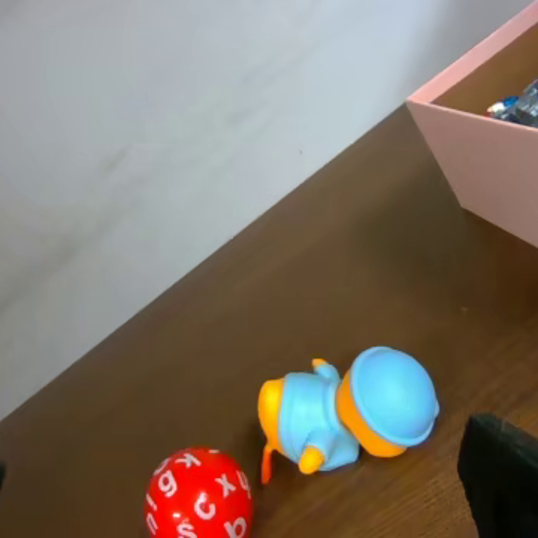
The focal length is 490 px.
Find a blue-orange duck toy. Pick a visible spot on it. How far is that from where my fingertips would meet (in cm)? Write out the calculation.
Where the fingertips would meet: at (229, 441), depth: about 9.5 cm
Blue-orange duck toy: at (328, 413), depth: about 27.5 cm
Ahead = object depth - fingertip depth = 27.5 - 9.5 = 18.0 cm
Right of the fingertips: about 5.4 cm
Down from the fingertips: about 4.8 cm
Straight-line distance = sqrt(ahead^2 + right^2 + down^2) = sqrt(18.0^2 + 5.4^2 + 4.8^2) = 19.4 cm
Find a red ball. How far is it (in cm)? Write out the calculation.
Pixel: (198, 492)
Edges: (147, 493), (250, 493)
Size in pixels = 250 - 147 = 103 px
Physical size: about 5.9 cm
Depth = focal length * physical size / size in pixels = 490 * 5.9 / 103 = 28.1 cm
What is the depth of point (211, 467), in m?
0.28
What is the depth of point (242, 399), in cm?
39.0
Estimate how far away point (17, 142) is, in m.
0.55
